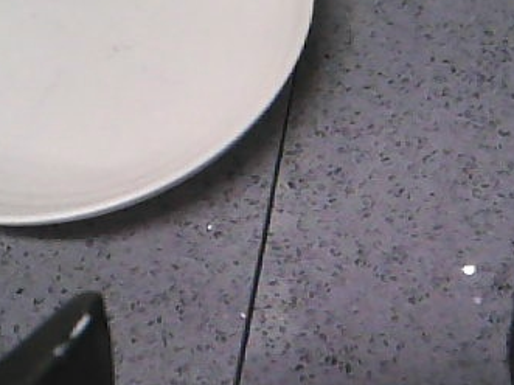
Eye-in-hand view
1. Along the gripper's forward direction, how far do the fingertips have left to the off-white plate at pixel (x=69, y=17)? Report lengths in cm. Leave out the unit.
23.0
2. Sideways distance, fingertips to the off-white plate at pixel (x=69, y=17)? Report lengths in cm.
left by 10.3
